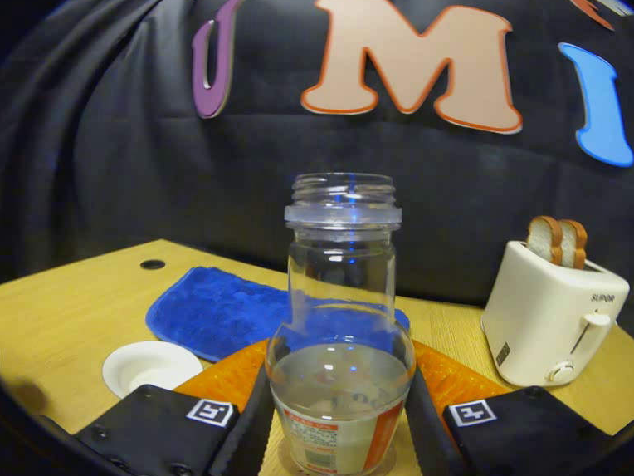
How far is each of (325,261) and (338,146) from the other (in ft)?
1.18

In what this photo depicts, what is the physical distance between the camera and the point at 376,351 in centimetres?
8.5

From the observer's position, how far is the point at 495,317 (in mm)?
300

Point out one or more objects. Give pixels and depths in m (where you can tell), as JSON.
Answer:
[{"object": "uncapped water bottle", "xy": [341, 280]}, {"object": "white toaster", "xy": [551, 317], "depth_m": 0.168}]

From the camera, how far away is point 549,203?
0.30 m

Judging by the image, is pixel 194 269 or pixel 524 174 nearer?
pixel 524 174

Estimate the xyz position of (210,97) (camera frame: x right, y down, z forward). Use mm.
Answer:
(-219, -306, 425)

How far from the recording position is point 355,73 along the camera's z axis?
13.21 inches

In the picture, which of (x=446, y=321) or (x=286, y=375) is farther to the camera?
(x=446, y=321)

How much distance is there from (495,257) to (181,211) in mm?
649

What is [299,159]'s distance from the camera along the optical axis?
0.43 m

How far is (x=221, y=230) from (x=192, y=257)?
114mm

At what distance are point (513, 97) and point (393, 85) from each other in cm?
19.4

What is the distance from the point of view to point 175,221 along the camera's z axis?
0.58 m

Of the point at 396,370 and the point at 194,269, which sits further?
the point at 194,269

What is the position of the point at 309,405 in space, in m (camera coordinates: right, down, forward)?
(-0.004, 0.067, 0.076)

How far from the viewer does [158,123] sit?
506 millimetres

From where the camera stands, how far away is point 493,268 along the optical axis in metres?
0.37
